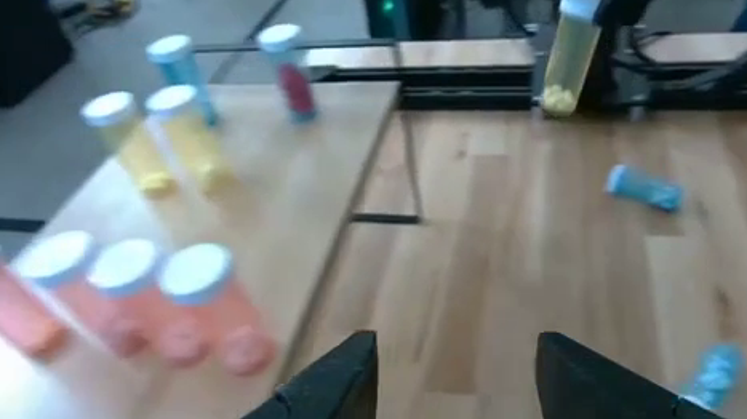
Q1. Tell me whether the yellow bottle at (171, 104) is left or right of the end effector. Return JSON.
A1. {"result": "left"}

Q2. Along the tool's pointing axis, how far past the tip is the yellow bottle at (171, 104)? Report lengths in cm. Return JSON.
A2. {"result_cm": 20.7}

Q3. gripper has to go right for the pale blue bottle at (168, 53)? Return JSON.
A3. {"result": false}

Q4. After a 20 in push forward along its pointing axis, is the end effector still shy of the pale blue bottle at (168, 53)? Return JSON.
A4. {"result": false}

